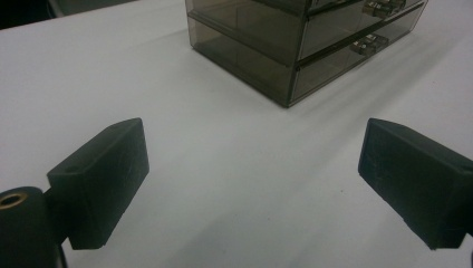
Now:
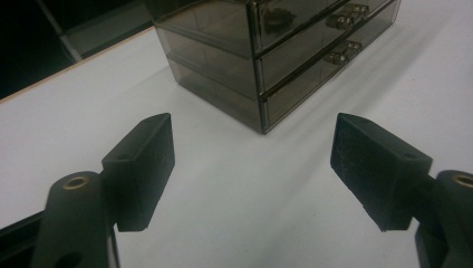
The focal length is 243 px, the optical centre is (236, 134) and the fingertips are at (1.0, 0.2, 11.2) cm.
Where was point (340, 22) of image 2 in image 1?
[377, 9]
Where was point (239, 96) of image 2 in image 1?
[269, 62]
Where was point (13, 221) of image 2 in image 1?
out of view
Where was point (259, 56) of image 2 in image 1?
[309, 15]
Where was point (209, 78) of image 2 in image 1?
[237, 41]
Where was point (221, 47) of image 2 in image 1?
[266, 2]
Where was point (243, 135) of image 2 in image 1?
[263, 107]
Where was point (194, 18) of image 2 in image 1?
out of view
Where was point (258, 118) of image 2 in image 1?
[286, 89]
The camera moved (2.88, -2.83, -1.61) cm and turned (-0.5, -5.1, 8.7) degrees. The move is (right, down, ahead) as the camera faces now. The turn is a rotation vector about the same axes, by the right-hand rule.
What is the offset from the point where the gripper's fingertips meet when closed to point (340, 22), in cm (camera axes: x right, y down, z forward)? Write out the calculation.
In image 1: (377, 9)
Lens distortion: small
With the camera's turn undone = (377, 9) rotated by (0.5, 5.1, -8.7) degrees = (386, -23)
Disparity in x = 386 - 340 = 46 px
Pixels from centre = 386 - 236 = 150 px
Depth = (focal length * move right - pixels from centre * move ahead) / disparity = (243 * 2.88 - 150 * (-1.61)) / 46 = (699.84 - (-241.5)) / 46 = 941.34 / 46 = 20.5 cm
Right of the camera = (x - centre x) * depth / focal length = (340 - 236) * 20.5 / 243 = 8.8 cm
Down from the camera = (y - centre y) * depth / focal length = (22 - 134) * 20.5 / 243 = -9.4 cm
Offset = (right, down, depth) - fingertips = (8.8, -9.4, 20.5) - (1.0, 0.2, 11.2) = (7.8, -9.6, 9.3) cm
Is that point where the fingertips would close? no
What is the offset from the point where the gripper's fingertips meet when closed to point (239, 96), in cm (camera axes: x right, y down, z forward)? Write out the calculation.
In image 1: (269, 62)
Lens distortion: small
With the camera's turn undone = (269, 62) rotated by (0.5, 5.1, -8.7) degrees = (280, 53)
Disparity in y = 53 - 96 = -43 px
Pixels from centre = 53 - 134 = -81 px
Depth = (focal length * move down - pixels from centre * move ahead) / disparity = (243 * (-2.83) - (-81) * (-1.61)) / (-43) = (-687.69 - 130.41) / (-43) = -818.1 / (-43) = 19.0 cm
Right of the camera = (x - centre x) * depth / focal length = (239 - 236) * 19.0 / 243 = 0.2 cm
Down from the camera = (y - centre y) * depth / focal length = (96 - 134) * 19.0 / 243 = -3.0 cm
Offset = (right, down, depth) - fingertips = (0.2, -3.0, 19.0) - (1.0, 0.2, 11.2) = (-0.8, -3.2, 7.8) cm
Is that point where the fingertips would close? no
